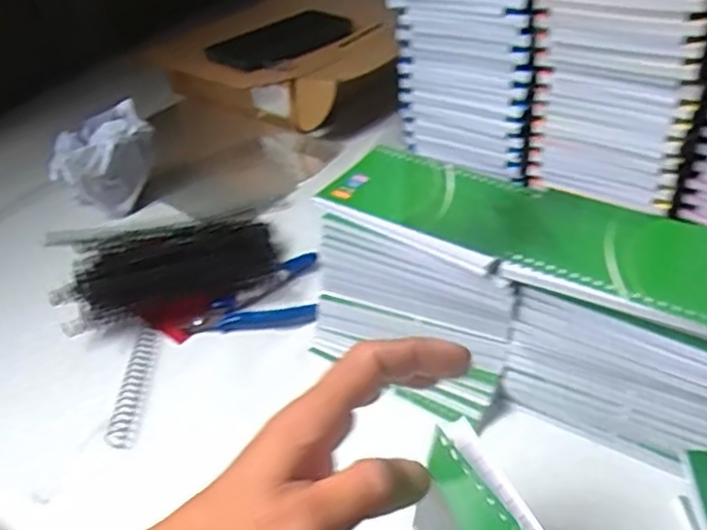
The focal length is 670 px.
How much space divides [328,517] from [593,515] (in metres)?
0.210

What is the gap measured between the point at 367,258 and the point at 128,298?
7.85 inches

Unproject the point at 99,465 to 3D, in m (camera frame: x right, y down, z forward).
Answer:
(-0.161, 0.127, 0.419)

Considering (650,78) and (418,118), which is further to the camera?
(418,118)

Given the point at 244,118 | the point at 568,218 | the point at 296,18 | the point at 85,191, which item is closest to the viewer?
the point at 568,218

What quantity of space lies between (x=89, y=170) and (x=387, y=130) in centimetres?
30.1

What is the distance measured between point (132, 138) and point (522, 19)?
15.45 inches

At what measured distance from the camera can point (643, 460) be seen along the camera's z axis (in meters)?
0.398

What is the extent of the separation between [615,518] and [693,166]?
0.209m

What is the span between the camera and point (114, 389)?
45.7 cm

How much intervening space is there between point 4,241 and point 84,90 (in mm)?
365

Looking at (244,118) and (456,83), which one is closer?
(456,83)

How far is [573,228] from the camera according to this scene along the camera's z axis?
422mm

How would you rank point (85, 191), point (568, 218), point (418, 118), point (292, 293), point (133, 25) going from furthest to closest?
point (133, 25) > point (85, 191) > point (292, 293) > point (418, 118) > point (568, 218)

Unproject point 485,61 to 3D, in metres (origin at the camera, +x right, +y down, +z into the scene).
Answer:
(0.084, -0.130, 0.427)

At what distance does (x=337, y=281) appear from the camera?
0.454m

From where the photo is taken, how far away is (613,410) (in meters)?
0.395

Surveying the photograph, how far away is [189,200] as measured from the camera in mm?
657

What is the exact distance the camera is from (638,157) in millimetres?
405

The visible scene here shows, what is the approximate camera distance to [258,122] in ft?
2.392

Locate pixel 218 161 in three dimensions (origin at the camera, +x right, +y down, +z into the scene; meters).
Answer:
(-0.144, -0.110, 0.702)

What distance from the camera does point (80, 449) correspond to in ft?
1.394

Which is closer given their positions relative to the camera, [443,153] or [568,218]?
[568,218]
